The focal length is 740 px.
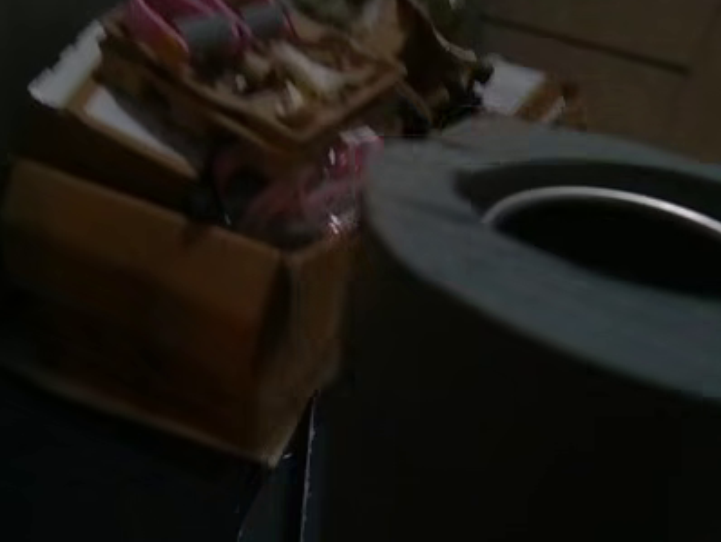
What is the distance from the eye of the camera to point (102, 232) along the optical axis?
79.8 cm

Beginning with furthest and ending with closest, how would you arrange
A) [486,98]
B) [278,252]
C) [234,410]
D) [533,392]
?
[486,98]
[234,410]
[278,252]
[533,392]

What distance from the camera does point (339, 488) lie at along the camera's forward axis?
70mm

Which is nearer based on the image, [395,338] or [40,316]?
[395,338]

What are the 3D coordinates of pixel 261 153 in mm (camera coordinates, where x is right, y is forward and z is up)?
(-110, 811, 132)

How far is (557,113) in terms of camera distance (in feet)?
3.725

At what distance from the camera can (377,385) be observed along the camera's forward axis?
0.206 ft

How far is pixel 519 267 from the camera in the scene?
6.0 cm

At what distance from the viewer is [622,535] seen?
5.7 cm

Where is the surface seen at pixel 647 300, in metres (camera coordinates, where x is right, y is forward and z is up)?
(0.023, 0.059, -0.002)

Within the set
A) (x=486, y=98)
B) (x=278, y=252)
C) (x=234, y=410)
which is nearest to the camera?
(x=278, y=252)

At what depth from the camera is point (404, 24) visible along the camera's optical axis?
1.139m

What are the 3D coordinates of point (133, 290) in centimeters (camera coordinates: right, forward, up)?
(-25.4, 81.5, -2.2)

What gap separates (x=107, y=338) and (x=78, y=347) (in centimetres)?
6.1

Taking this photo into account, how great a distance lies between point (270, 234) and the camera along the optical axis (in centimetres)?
84.1

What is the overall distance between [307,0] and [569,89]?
17.68 inches

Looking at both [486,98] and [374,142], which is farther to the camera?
[486,98]

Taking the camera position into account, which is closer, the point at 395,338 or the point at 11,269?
the point at 395,338

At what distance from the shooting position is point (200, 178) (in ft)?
2.724

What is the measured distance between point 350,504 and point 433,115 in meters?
1.089

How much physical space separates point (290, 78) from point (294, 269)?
25.2cm

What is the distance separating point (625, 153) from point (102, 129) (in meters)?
0.801
